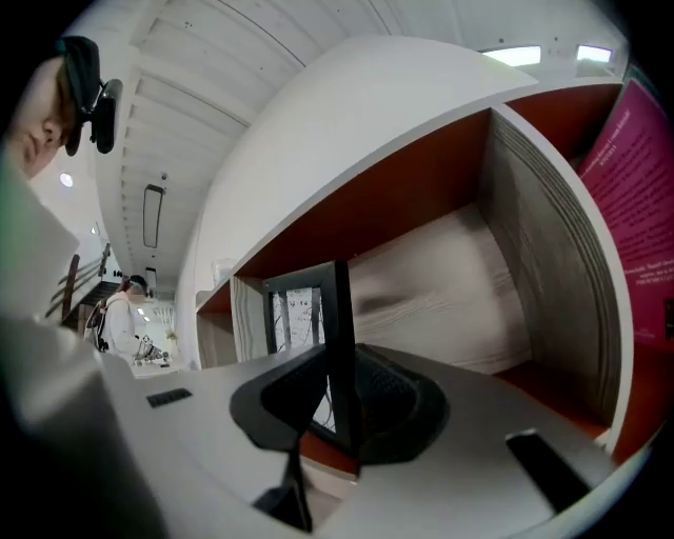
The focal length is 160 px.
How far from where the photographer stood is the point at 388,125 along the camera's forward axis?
0.234 m

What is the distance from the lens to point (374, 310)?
21.9cm

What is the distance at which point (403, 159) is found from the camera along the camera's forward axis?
9.1cm

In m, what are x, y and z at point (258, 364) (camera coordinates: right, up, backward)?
(-0.042, -0.050, -0.070)

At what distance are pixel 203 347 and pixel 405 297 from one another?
493 millimetres

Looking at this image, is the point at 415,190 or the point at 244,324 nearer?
the point at 415,190

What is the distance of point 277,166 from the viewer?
1.408ft

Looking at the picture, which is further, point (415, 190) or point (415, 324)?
point (415, 324)

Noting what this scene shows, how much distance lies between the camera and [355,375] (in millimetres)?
100

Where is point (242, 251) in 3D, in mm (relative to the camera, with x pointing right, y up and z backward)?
(-308, 53, -459)

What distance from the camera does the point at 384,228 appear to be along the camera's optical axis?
0.593 feet

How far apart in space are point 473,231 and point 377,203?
0.131m

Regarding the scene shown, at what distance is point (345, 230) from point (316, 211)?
0.155 feet

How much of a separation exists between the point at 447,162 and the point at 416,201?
4.7cm

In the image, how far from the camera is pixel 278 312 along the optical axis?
139mm

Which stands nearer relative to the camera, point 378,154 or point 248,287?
point 378,154

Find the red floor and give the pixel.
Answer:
(549, 383)

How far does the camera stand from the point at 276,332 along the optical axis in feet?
0.459
